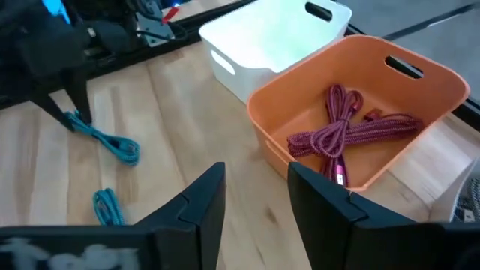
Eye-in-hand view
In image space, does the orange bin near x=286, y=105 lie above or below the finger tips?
Above.

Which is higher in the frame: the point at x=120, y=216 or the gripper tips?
The gripper tips.

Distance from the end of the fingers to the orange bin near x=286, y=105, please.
8.3 inches.

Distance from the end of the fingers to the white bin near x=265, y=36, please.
15.2 inches.

